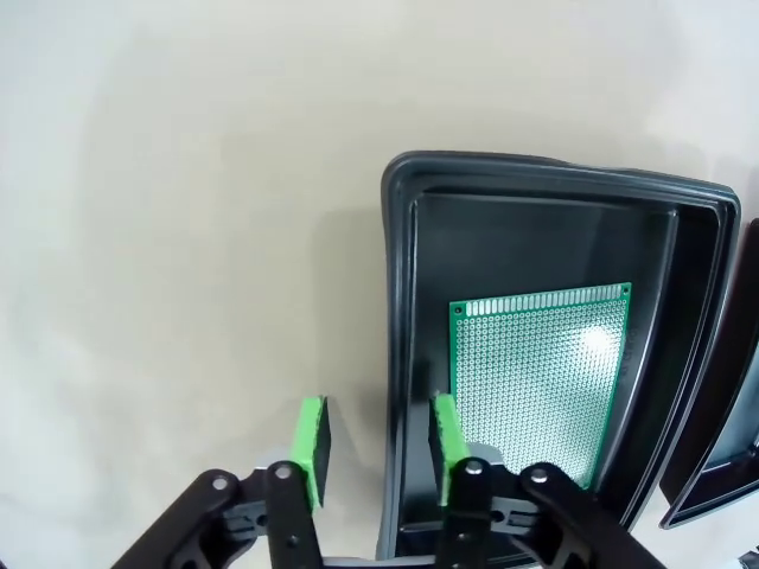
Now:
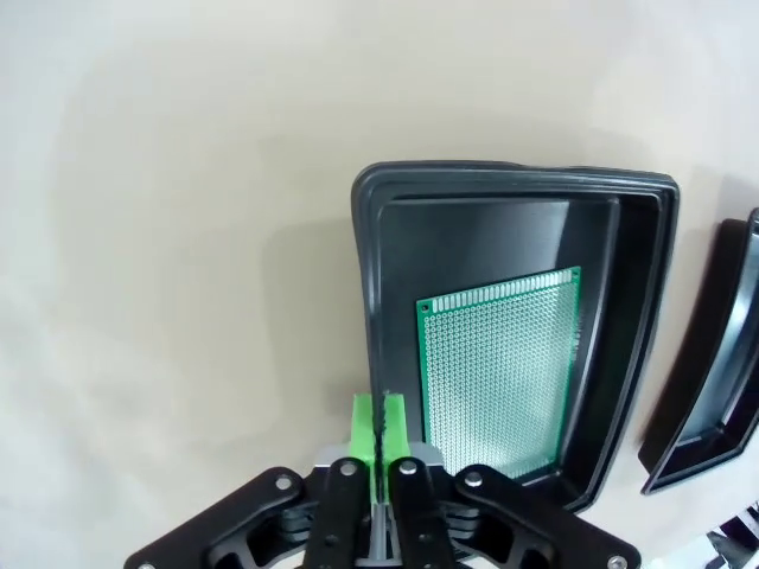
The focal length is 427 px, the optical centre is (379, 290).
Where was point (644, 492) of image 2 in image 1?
[663, 525]
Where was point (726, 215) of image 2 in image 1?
[756, 211]
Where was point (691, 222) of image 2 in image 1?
hidden
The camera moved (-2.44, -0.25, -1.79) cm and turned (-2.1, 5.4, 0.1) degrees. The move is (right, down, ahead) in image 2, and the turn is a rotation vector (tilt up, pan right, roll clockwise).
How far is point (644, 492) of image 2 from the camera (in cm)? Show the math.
Same point in image 1: (663, 525)
Lens distortion: too large to triangulate
Depth ≈ 21.2 cm
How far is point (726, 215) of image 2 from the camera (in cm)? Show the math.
Same point in image 1: (756, 211)
Lens distortion: too large to triangulate
Depth ≈ 18.4 cm
